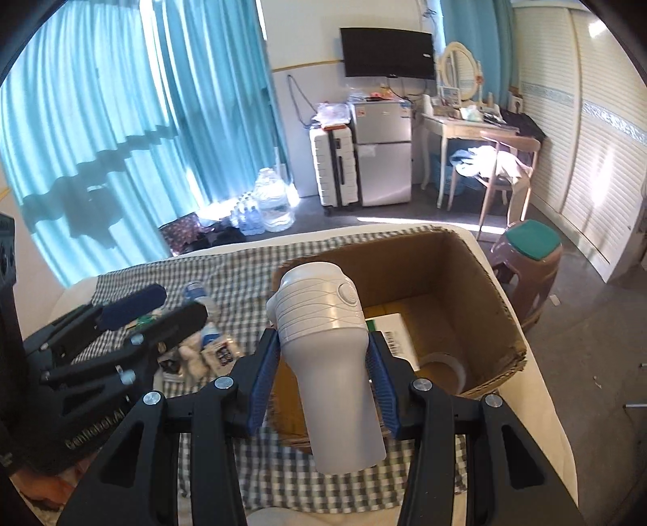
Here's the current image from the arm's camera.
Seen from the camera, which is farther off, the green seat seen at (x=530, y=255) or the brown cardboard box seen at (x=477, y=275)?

the green seat

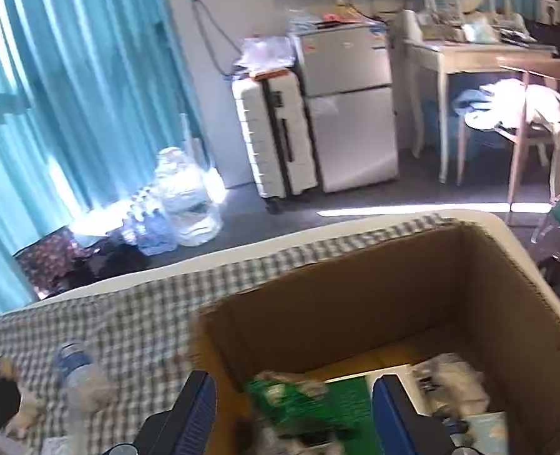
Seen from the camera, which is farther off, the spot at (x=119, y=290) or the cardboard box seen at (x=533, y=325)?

the spot at (x=119, y=290)

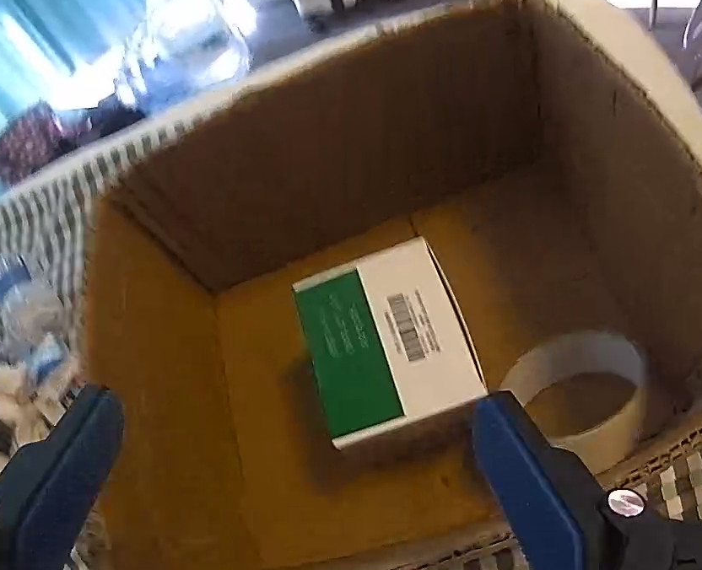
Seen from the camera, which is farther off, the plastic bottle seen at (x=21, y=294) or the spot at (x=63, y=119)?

the spot at (x=63, y=119)

